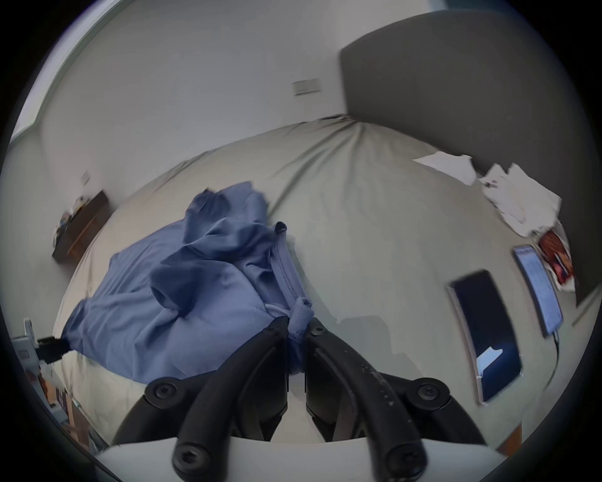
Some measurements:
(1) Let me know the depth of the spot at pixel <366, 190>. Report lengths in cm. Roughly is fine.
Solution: 32
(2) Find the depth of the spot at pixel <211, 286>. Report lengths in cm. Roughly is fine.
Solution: 20
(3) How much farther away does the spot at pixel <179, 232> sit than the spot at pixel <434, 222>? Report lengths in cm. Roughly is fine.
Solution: 11
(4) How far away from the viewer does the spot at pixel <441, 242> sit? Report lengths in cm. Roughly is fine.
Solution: 20
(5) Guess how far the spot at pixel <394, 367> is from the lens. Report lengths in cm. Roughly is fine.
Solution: 12
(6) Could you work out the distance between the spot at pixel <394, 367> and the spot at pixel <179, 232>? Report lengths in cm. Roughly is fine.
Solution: 44
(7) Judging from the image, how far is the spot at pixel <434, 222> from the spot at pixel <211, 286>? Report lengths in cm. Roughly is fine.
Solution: 34
